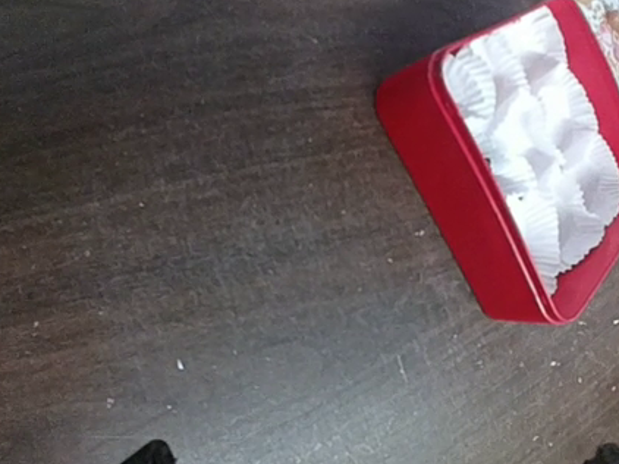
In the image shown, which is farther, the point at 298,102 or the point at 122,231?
the point at 298,102

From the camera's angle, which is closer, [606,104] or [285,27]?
[285,27]

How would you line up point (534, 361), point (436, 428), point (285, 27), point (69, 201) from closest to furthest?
point (69, 201), point (285, 27), point (436, 428), point (534, 361)

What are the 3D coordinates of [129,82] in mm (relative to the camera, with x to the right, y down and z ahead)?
(-90, -72, 227)

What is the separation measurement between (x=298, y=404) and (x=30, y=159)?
181mm

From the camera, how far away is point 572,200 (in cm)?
32.8

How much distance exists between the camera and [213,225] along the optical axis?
0.242 m

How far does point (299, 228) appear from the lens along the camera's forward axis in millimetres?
262

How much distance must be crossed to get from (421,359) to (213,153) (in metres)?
0.171

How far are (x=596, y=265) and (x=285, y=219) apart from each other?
0.218 metres

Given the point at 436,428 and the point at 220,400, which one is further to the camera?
the point at 436,428

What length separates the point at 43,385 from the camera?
0.655 feet

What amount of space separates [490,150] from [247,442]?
0.744 feet

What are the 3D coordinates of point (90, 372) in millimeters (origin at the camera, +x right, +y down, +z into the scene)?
(-103, 64, 210)

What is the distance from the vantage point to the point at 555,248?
31.3 cm

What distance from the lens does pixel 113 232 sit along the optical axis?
0.221 metres

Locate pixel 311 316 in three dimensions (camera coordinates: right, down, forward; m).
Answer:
(0.001, 0.045, 0.261)

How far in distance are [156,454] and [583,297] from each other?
281mm

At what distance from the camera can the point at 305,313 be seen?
260mm

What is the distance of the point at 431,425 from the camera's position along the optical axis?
0.950 ft

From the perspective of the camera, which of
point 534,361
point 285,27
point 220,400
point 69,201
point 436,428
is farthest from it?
point 534,361

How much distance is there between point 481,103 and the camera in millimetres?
295

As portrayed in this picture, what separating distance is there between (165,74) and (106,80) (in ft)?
0.099
